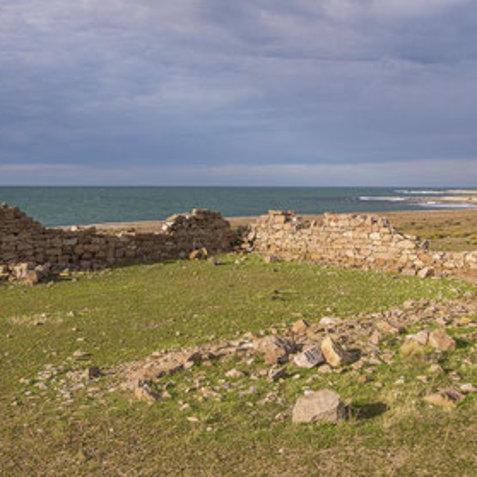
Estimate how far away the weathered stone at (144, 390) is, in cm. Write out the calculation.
Endpoints: (130, 390), (156, 390)
Actual span ~ 30.0 cm
Span in the image = 156 - 130 = 26 px
Focal length ~ 600 px
Depth = focal length * actual span / span in the image = 600 * 30.0 / 26 = 692.3 cm
